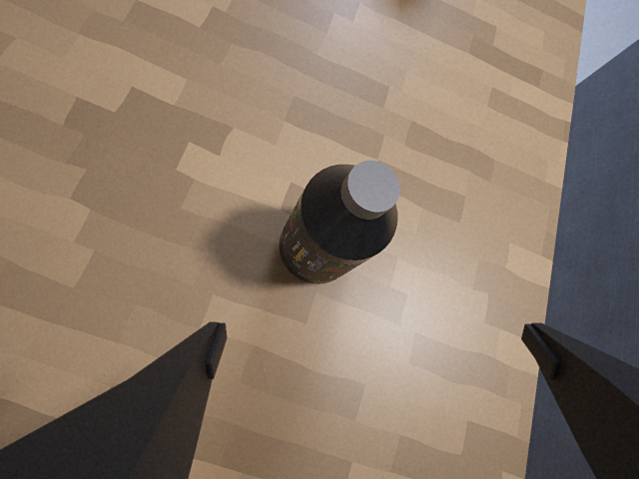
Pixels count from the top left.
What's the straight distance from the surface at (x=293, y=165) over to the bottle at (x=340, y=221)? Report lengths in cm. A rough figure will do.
Around 14 centimetres

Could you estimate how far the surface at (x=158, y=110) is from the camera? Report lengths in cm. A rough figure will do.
Around 35 centimetres

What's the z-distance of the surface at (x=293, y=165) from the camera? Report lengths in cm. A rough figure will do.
Around 36 centimetres

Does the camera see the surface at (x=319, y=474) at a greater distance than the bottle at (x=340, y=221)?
Yes

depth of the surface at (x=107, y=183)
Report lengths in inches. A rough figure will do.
Around 13 inches

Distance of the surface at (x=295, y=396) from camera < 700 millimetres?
Yes

